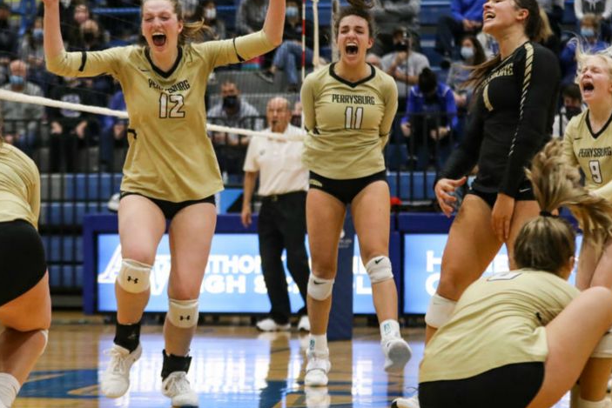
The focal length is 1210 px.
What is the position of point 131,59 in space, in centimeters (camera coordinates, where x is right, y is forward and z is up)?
(-79, 544, 65)

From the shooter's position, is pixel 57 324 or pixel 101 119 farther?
pixel 101 119

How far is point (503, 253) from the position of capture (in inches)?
415

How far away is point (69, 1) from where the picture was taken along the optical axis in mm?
12467

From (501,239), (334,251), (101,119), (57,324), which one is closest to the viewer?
(501,239)

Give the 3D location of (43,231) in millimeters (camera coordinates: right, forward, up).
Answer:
(-2831, 12984, -301)

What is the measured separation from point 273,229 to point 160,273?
4.48 feet

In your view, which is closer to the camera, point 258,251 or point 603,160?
point 603,160

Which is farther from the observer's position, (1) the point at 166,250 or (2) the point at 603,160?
(1) the point at 166,250

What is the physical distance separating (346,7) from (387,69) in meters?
7.53

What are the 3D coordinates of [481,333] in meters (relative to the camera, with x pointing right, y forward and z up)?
(0.56, 3.85, -0.41)

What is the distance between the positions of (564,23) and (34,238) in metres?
11.7

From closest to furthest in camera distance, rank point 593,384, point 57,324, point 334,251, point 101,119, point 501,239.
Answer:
1. point 593,384
2. point 501,239
3. point 334,251
4. point 57,324
5. point 101,119

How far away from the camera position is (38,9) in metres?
15.0

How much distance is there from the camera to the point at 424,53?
15234 mm

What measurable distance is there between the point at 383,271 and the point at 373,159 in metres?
0.59

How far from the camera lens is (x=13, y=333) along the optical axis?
176 inches

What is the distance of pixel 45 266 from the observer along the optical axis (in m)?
4.37

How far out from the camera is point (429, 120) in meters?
12.6

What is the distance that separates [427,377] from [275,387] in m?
2.55

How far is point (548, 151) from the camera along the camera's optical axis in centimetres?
439

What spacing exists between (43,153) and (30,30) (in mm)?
1355

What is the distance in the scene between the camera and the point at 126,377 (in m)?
5.38
